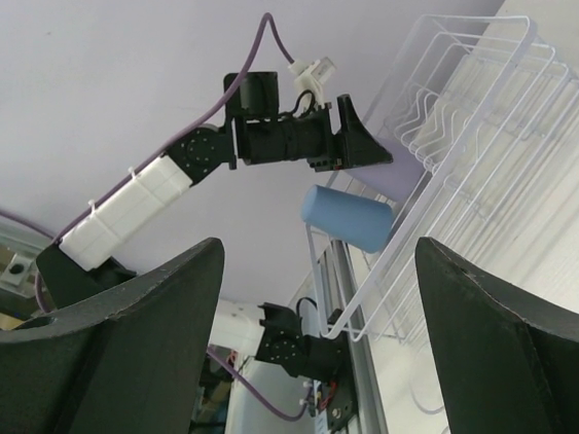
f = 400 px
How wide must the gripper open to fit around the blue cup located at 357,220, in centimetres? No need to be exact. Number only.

7

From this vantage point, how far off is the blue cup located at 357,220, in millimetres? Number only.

620

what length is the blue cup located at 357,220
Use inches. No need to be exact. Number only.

6

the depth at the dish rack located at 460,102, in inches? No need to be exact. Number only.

25

